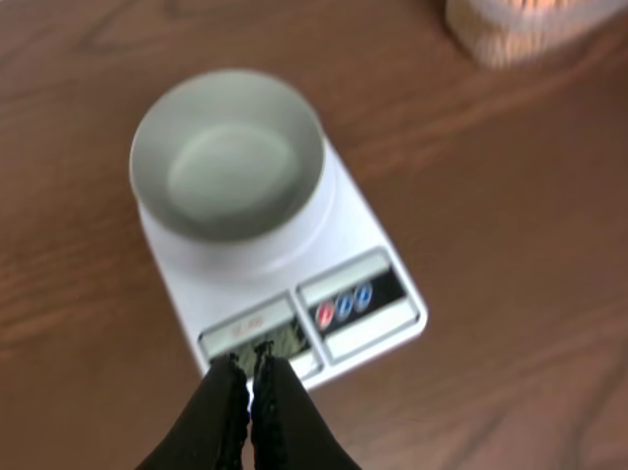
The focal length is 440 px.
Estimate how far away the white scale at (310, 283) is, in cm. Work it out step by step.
Actual size ≈ 15.3 cm
Opposite edges: (177, 316), (385, 234)
Size in the image = √((385 − 177)² + (316 − 234)²) = 224 px
Distance = focal length × actual size / size in the image = 440 × 15.3 / 224 = 30.1 cm
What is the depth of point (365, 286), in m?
0.293
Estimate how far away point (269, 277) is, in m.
0.298
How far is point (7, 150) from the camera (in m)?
0.377
